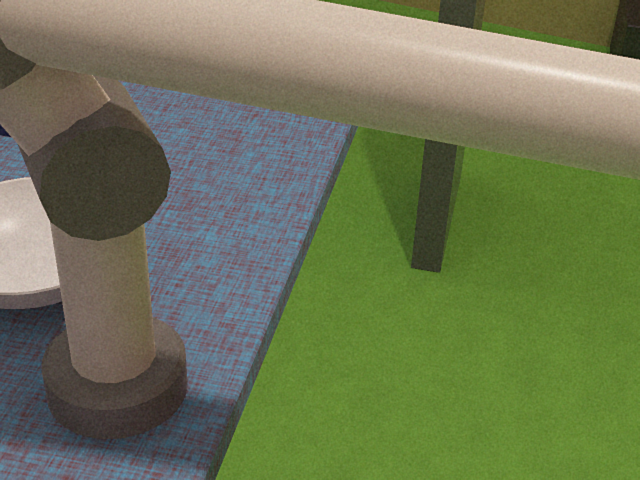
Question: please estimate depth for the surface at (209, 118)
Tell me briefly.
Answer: 100.1 cm from the camera.

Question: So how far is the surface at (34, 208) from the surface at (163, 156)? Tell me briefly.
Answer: approx 31.5 cm

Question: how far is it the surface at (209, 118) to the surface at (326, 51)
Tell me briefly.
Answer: roughly 55.8 cm

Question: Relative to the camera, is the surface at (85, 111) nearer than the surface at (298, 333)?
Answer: yes

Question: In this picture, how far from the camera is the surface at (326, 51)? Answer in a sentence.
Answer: The surface at (326, 51) sits about 45.6 cm away.

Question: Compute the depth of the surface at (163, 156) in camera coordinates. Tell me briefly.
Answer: Roughly 54.9 cm.

